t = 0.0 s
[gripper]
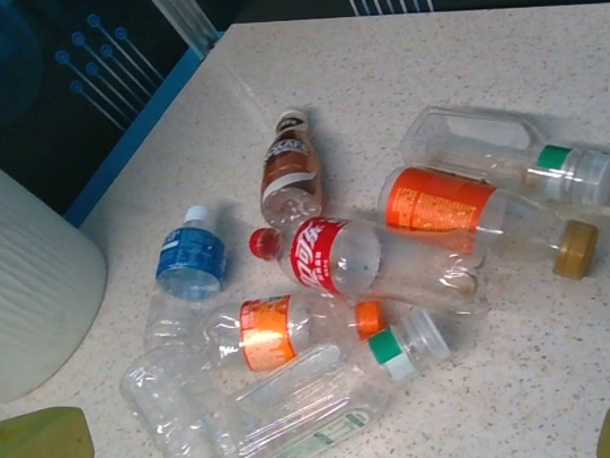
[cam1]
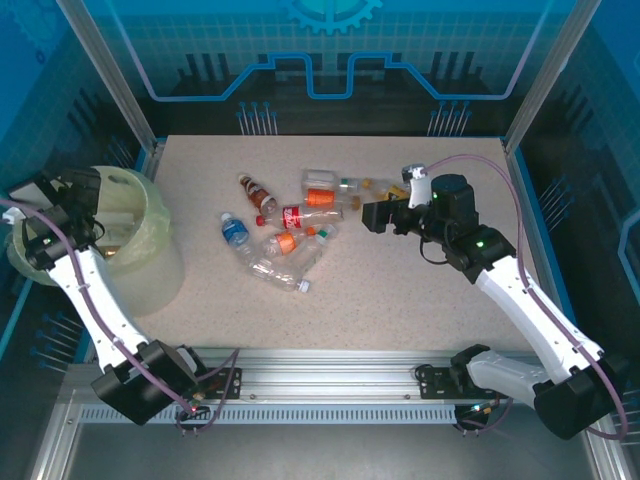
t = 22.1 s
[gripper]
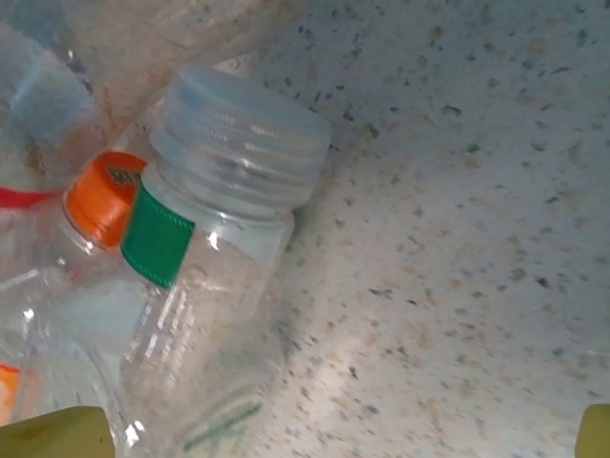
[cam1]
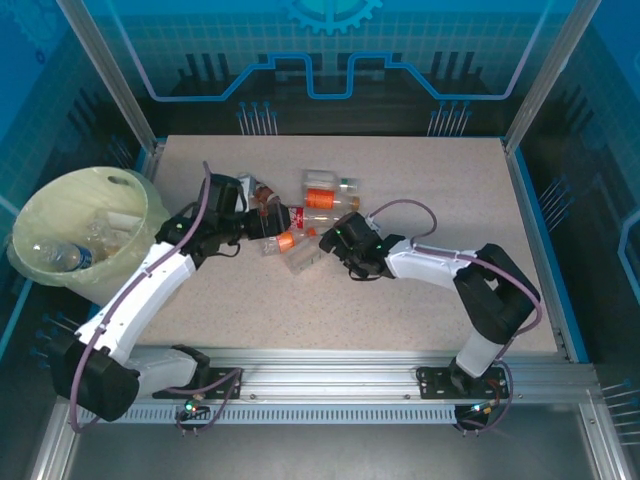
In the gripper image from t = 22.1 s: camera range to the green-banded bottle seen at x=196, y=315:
12.5 cm
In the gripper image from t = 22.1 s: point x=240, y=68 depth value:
16.0 cm
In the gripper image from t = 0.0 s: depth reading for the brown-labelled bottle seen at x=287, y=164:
48.4 cm
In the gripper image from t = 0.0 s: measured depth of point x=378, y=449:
36.0 cm
